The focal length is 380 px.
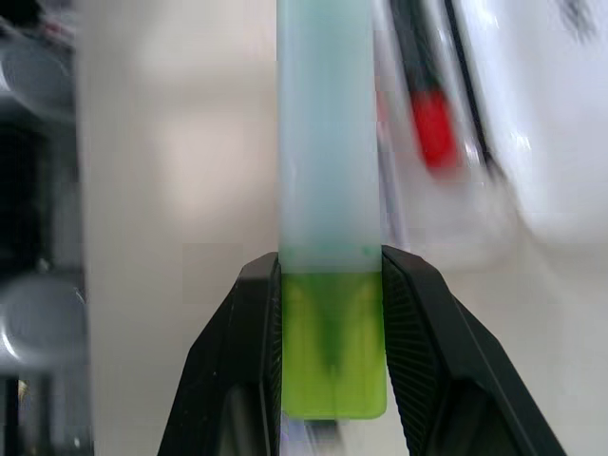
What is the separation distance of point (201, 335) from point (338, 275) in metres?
0.034

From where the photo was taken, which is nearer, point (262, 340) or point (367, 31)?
point (262, 340)

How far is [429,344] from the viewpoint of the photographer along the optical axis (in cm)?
6.1

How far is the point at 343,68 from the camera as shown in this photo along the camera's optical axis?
88 millimetres

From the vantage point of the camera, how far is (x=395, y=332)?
0.253 feet

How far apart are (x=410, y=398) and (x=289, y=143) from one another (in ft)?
0.195

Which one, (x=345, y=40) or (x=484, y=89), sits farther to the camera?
(x=484, y=89)

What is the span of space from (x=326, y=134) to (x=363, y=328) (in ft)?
0.149

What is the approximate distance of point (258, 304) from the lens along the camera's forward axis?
0.225 ft

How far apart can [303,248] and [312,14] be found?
0.055 metres

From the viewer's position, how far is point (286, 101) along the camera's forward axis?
0.089 meters

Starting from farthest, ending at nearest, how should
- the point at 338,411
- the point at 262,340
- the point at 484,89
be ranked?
the point at 484,89 > the point at 338,411 > the point at 262,340

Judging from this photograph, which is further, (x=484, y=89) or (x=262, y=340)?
(x=484, y=89)

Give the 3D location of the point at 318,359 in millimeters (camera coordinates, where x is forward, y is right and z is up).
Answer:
(86, 5, -30)

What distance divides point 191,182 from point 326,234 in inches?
4.38

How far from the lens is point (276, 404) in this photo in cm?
6.7

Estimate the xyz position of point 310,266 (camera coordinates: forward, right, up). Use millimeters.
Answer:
(86, 3, -9)

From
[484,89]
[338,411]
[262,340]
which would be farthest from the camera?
[484,89]

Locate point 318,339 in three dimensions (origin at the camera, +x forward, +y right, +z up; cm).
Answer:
(8.6, 0.5, -2.6)

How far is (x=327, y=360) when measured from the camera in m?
0.086

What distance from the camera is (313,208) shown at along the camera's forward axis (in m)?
0.086

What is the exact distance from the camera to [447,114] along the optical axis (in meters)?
0.150
